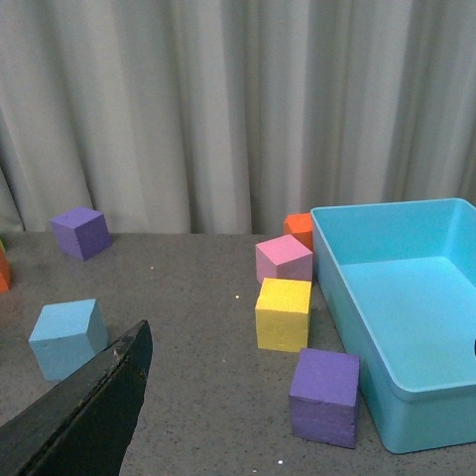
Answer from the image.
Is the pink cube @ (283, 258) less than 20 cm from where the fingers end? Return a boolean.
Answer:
false
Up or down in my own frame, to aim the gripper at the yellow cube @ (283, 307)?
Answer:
down
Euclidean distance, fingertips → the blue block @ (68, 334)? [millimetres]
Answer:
approx. 381 mm
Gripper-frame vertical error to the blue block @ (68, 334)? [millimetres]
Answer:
down: 215 mm
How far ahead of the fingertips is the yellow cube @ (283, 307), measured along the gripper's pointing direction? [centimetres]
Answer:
approx. 26.2 cm
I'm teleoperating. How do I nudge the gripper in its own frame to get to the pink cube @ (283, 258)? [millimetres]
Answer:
right: 4 mm, down: 211 mm, forward: 369 mm
